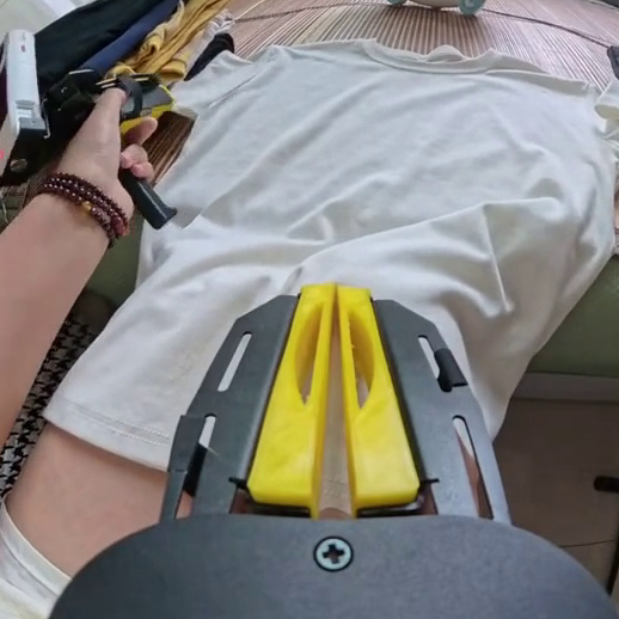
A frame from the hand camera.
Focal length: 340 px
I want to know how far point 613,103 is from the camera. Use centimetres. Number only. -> 25.0
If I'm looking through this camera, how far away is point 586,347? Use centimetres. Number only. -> 26.4
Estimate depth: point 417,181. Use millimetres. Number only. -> 301
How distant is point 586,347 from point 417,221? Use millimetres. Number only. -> 218
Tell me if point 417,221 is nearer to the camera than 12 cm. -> no
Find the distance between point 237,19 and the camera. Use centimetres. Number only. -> 71.9
